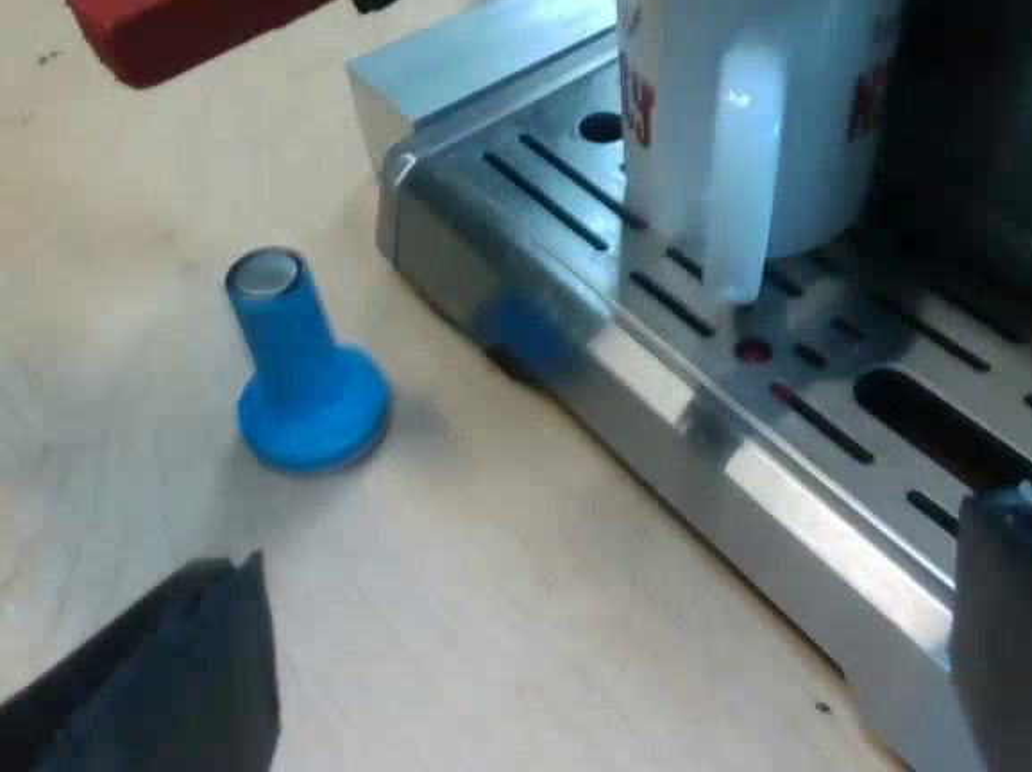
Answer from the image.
Looking at this picture, how long is the white handle at (753, 67)?
Approximately 7.2 cm.

Give me the range from the camera to the espresso machine at (920, 365).
32.4 cm.

What's the depth to the blue tamper at (315, 395)?
Somewhere near 37.5 cm.

Would a 4.2 cm slot accommodate the white handle at (753, 67) widthwise? (yes/no)
yes

Estimate depth: the mug at (757, 20).
It's 28.9 cm away.

